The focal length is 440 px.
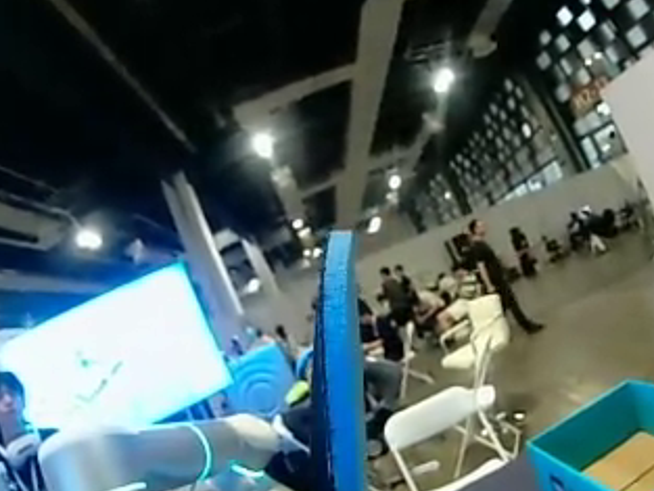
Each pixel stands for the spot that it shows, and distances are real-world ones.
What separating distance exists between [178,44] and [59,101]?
151.9cm

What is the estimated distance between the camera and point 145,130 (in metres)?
5.42

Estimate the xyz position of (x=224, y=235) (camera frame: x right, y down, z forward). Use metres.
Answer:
(-1.667, -0.210, 7.100)

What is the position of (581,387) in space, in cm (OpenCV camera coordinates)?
(197.7, 101.7, 286.0)

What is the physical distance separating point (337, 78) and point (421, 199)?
2490 mm

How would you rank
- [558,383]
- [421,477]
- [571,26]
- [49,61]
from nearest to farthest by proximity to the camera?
[421,477]
[558,383]
[49,61]
[571,26]

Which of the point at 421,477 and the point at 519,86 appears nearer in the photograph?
the point at 421,477

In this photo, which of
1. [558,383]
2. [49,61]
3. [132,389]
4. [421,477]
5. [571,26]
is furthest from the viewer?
[571,26]

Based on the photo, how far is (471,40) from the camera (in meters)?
6.26

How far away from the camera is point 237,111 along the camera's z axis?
6012 millimetres

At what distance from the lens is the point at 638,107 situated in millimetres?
4813

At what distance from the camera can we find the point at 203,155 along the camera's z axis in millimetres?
6383

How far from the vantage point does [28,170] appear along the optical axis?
4.67 metres

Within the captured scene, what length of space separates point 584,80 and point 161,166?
657.2cm

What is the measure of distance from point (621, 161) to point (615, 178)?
0.42 m

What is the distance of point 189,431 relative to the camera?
0.59 metres

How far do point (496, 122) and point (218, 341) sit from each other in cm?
667.7

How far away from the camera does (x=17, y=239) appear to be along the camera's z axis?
15.847ft

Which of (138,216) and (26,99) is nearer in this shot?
(26,99)

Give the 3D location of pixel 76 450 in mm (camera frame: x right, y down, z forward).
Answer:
(-287, 209, 395)

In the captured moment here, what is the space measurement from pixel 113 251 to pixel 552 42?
305.98 inches

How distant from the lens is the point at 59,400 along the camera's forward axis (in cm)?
163.6
